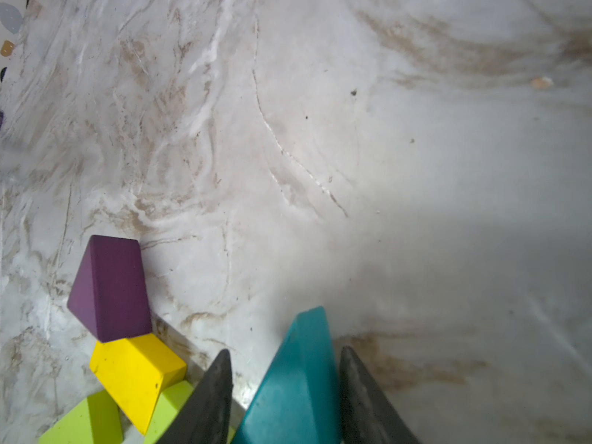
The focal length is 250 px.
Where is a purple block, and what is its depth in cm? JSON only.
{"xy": [107, 301], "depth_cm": 13.5}
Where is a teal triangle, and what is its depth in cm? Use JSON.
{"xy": [292, 412], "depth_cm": 7.5}
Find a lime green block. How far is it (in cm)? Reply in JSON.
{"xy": [90, 424], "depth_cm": 13.8}
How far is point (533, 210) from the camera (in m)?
0.080
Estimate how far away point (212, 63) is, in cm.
16.4
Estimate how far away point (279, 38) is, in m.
0.140
